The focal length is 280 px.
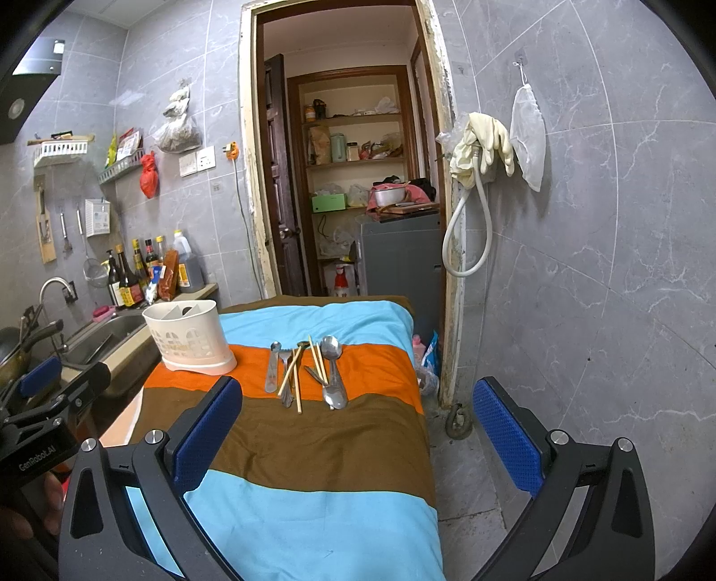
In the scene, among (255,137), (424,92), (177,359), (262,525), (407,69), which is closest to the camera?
(262,525)

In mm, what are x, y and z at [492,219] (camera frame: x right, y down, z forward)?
(474, -275, 842)

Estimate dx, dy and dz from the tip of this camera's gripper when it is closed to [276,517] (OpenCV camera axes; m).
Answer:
(-0.081, 0.188, 0.078)

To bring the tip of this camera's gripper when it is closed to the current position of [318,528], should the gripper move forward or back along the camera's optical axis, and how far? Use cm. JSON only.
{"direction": "forward", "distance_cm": 7.0}

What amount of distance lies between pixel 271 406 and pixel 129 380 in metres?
0.576

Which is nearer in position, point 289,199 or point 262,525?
point 262,525

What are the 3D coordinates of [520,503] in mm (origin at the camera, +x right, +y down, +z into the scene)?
(528, 656, 573)

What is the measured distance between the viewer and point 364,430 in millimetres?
319

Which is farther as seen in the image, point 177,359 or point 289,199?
point 289,199

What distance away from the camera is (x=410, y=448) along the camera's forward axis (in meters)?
0.302

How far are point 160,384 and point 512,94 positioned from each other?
3.592ft

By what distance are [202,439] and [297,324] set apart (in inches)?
21.22

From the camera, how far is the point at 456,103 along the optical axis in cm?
73.7

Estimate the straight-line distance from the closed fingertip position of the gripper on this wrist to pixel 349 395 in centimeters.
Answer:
28.8

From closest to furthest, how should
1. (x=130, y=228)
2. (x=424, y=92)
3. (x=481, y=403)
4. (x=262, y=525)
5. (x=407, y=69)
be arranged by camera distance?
(x=481, y=403), (x=262, y=525), (x=130, y=228), (x=424, y=92), (x=407, y=69)

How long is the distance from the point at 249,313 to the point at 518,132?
0.787 m

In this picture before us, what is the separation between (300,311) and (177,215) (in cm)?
76.1

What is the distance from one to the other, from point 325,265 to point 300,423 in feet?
6.706

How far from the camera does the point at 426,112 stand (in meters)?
1.539

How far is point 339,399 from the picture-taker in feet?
1.243

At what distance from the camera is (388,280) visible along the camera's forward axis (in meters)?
1.382

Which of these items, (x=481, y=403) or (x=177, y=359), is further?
(x=177, y=359)

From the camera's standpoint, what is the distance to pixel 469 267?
96.0 centimetres

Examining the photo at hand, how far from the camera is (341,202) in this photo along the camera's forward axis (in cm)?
199.6

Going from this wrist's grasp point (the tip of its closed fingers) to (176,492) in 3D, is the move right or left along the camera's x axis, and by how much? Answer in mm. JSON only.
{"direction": "left", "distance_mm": 45}

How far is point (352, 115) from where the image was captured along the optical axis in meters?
1.839

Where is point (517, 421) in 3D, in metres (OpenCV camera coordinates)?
(0.053, 0.040, 0.072)
